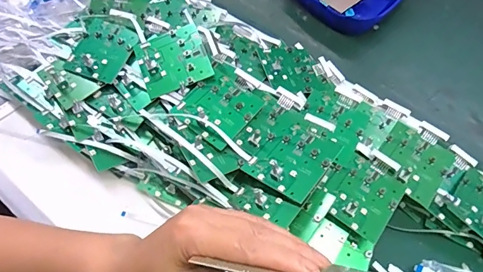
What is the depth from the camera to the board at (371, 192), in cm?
41.5
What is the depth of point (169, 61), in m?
0.45
